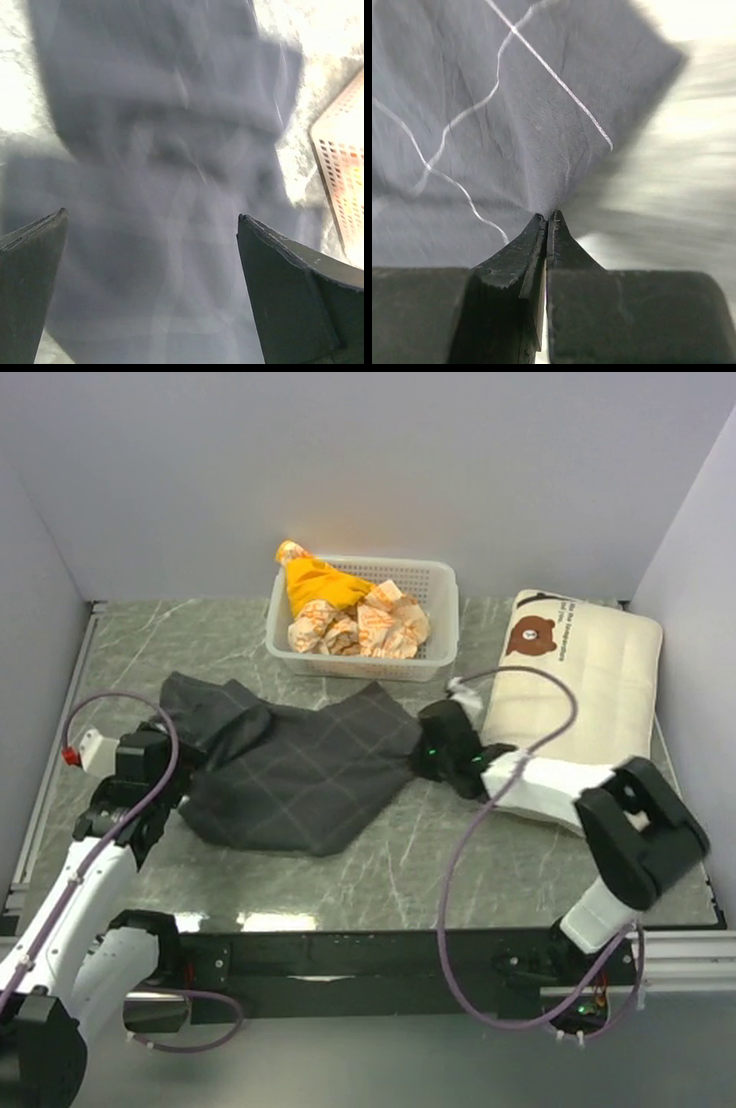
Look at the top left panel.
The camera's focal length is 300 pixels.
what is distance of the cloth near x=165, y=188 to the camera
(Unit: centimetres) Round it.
Roughly 28 cm.
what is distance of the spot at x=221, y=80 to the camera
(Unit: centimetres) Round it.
Roughly 30 cm.
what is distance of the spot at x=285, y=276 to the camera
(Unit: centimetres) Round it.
Roughly 9 cm.
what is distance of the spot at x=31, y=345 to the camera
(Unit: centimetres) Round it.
Roughly 11 cm.
